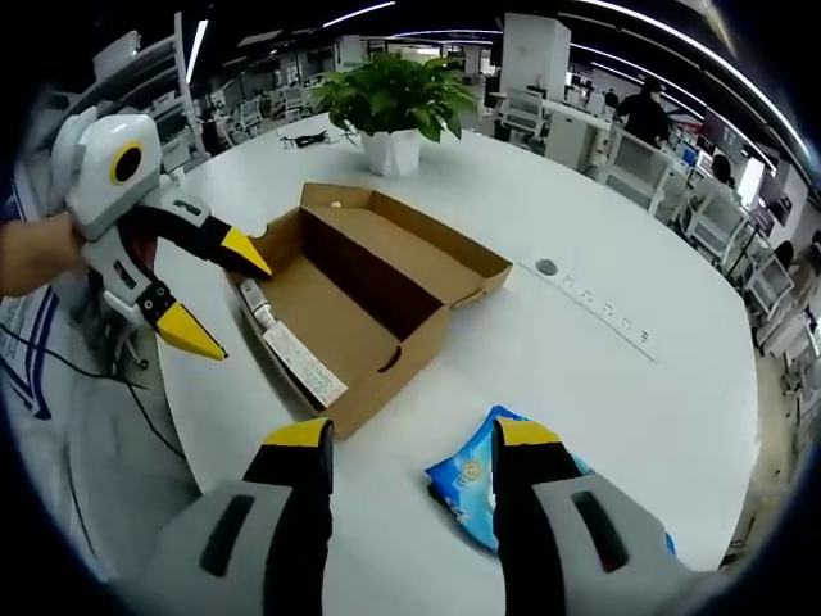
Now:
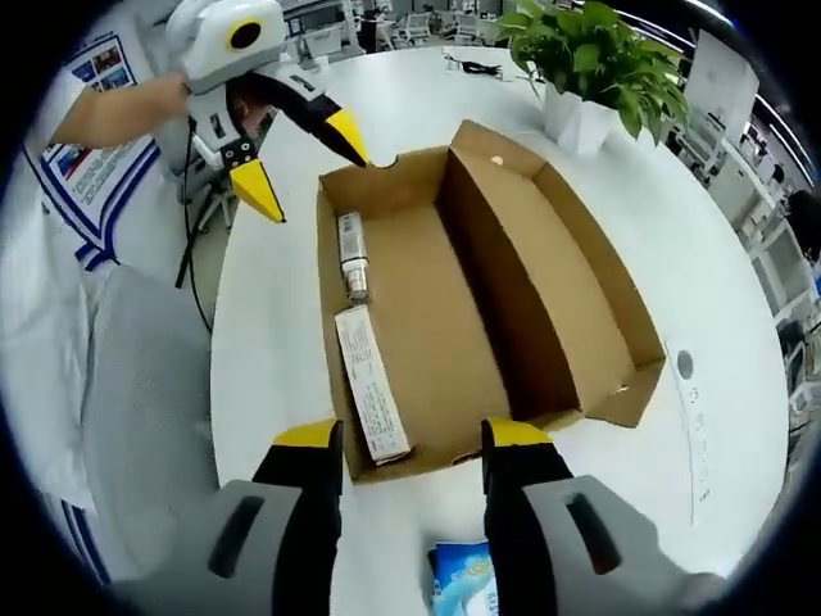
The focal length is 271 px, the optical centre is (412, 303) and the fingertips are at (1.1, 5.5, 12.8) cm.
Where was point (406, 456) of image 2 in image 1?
[348, 392]
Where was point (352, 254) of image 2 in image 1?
[257, 305]
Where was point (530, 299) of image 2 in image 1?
[397, 280]
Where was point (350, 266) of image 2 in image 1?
[259, 312]
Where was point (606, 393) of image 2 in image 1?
[466, 295]
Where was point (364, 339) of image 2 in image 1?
[287, 338]
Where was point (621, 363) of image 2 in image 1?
[473, 280]
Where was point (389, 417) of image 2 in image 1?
[324, 374]
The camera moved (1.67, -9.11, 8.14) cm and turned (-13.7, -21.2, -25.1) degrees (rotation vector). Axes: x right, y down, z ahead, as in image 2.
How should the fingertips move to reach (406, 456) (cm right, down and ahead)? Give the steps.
In image 1: (348, 392)
Lens distortion: too large to triangulate
Depth by eye ≈ 17.1 cm
Right of the camera ≈ -0.4 cm
Down from the camera ≈ 11.0 cm
Offset = (right, down, depth) - fingertips = (-0.4, 11.0, 17.1) - (1.1, 5.5, 12.8) = (-1.5, 5.5, 4.3) cm
Between the fingers? no
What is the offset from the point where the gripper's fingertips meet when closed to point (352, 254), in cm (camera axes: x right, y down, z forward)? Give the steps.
In image 1: (257, 305)
Lens distortion: too large to triangulate
Depth by eye ≈ 28.2 cm
Right of the camera ≈ -6.4 cm
Down from the camera ≈ -5.2 cm
Offset = (right, down, depth) - fingertips = (-6.4, -5.2, 28.2) - (1.1, 5.5, 12.8) = (-7.5, -10.7, 15.4) cm
Between the fingers? no
